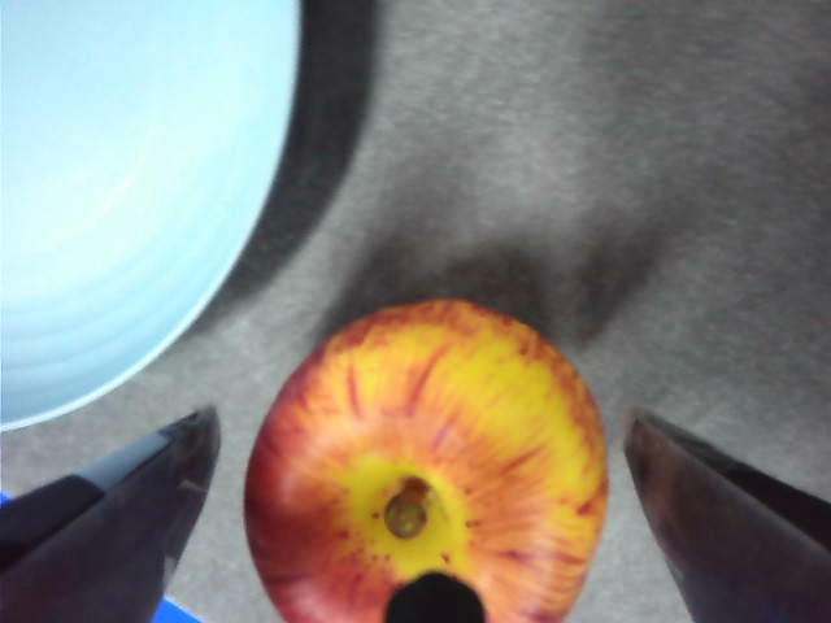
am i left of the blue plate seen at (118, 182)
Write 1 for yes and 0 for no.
0
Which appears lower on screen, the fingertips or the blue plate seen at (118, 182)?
the fingertips
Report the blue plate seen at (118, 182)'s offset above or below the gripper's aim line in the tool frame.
4.8 cm up
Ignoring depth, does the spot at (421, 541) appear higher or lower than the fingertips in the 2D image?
lower
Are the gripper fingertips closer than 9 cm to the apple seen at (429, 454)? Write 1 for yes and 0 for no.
1
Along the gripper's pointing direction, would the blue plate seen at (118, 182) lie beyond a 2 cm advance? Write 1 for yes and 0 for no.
1
